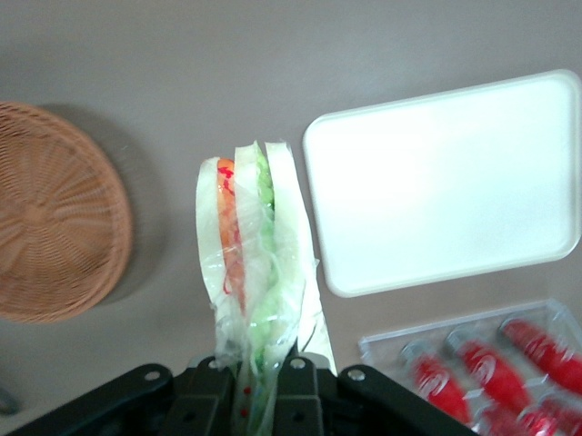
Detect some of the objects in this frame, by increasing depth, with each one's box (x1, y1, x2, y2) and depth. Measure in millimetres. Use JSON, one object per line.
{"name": "red bottle", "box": [500, 319, 582, 394], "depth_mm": 476}
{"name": "red bottle", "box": [401, 340, 471, 425], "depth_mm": 484}
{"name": "red bottle", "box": [447, 329, 533, 414], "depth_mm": 486}
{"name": "brown wicker basket", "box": [0, 103, 132, 322], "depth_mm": 496}
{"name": "white rectangular tray", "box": [304, 70, 580, 297], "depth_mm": 506}
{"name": "clear plastic container", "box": [359, 300, 582, 414], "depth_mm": 566}

